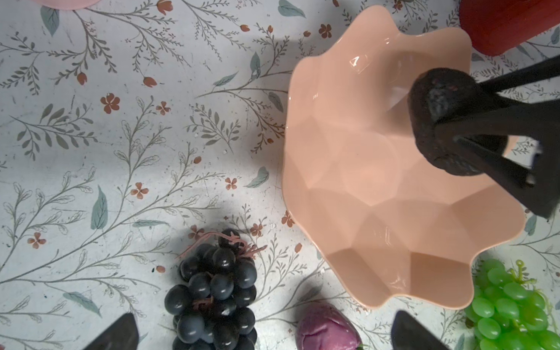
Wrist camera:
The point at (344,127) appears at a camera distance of 0.281 m.
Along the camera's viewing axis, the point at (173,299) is 0.179 m out.
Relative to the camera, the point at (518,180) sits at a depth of 0.174 m.
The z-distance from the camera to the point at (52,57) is 0.215 m.
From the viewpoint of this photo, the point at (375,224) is 0.274 m away.
